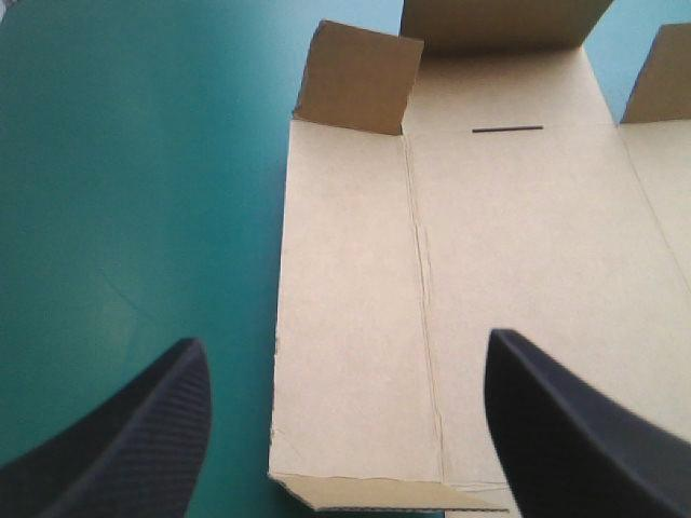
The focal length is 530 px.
the surface at (124, 250) farther than the surface at (255, 397) by (millimeters) = 75
distance from the surface at (401, 86) to the surface at (255, 397) (millimeters) = 261
est. distance the surface at (454, 94) to the surface at (410, 124) (millimeters) = 54
the surface at (84, 209) ↔ the surface at (19, 209) distance (millimeters) = 56
the surface at (410, 124) distance to camera (millimeters) = 469
